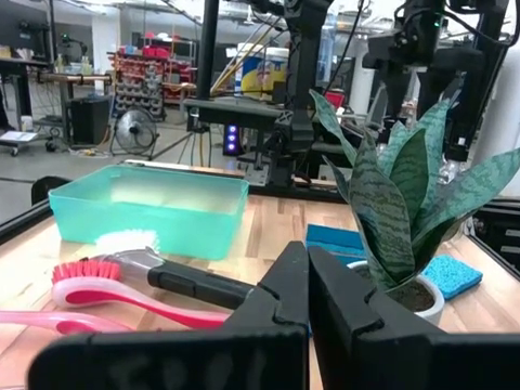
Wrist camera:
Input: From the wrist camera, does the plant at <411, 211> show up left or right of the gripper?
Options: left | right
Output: right
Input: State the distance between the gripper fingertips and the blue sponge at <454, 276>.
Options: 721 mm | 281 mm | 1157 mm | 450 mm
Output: 450 mm
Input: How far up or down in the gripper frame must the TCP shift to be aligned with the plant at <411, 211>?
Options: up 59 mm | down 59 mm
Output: down 59 mm
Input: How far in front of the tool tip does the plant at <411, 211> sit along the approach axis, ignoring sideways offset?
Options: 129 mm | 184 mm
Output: 184 mm
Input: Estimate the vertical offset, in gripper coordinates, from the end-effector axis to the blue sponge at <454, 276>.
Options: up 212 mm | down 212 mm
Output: down 212 mm
